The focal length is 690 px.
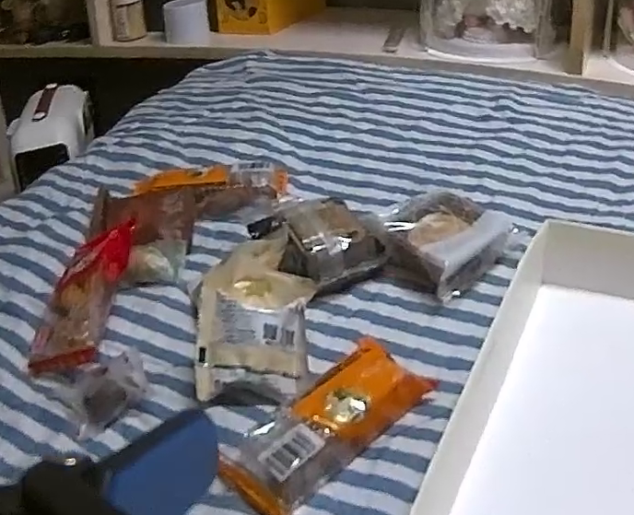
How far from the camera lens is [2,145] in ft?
3.990

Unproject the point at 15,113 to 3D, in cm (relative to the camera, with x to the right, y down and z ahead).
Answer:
(-57.4, -26.2, 117.8)

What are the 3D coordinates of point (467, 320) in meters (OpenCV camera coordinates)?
(0.096, 0.040, 0.433)

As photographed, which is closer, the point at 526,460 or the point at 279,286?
the point at 526,460

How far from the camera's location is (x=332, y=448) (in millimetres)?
336

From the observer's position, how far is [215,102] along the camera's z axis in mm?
719

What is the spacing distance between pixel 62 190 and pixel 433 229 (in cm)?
33.2

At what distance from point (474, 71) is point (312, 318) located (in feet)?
1.378

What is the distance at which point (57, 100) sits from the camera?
87.2cm

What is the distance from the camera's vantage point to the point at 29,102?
0.900 metres

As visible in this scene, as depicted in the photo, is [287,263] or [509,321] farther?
[287,263]

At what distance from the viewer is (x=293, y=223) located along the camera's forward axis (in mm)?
474

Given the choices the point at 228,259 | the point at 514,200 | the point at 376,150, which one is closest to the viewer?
the point at 228,259

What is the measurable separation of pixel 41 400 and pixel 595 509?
320 millimetres

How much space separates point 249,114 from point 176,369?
330 millimetres

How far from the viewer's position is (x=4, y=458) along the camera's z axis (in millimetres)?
355

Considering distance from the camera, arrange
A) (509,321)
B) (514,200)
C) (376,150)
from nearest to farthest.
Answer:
1. (509,321)
2. (514,200)
3. (376,150)

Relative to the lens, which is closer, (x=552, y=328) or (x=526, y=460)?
(x=526, y=460)

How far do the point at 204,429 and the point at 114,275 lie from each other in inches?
13.99

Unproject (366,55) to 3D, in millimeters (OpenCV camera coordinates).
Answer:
(54, -241, 796)

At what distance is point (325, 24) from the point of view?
0.949 meters

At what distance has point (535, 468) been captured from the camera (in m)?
0.327

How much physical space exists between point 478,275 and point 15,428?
1.036ft
